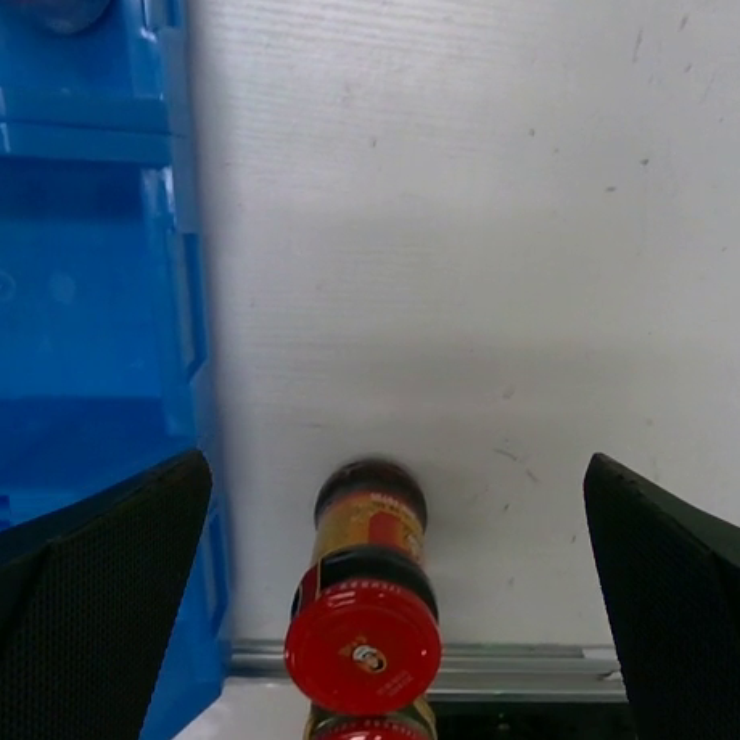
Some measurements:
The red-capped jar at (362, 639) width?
About 5.9 cm.
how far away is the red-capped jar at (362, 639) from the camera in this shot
About 25.9 cm.
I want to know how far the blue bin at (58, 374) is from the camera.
About 35.1 cm.
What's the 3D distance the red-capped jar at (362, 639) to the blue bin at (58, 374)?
About 23.1 cm.
